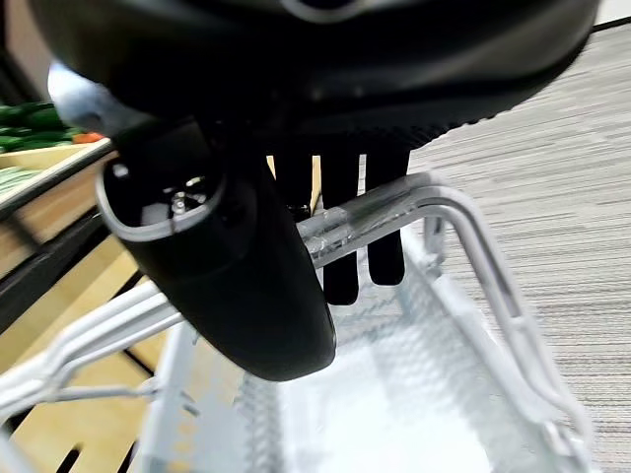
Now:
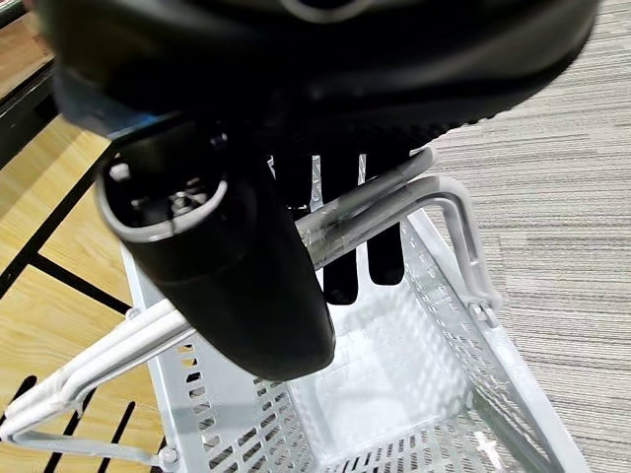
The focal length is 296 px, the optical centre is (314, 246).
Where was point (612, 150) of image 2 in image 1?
[599, 225]
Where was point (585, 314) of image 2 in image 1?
[608, 376]
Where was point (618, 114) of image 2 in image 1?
[597, 196]
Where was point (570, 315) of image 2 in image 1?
[594, 378]
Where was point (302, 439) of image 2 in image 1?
out of view
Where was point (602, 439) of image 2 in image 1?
out of view
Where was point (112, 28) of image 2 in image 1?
on the gripper
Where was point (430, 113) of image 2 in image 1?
on the gripper
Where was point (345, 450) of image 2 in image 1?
out of view
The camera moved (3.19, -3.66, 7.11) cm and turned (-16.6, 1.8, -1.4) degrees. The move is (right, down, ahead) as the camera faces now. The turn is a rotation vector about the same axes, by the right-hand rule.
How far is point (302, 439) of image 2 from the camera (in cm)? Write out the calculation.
In image 1: out of view, so can't triangulate
Depth by eye ≈ 35.0 cm
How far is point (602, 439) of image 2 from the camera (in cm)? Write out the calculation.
In image 1: out of view, so can't triangulate
Depth by eye ≈ 43.2 cm
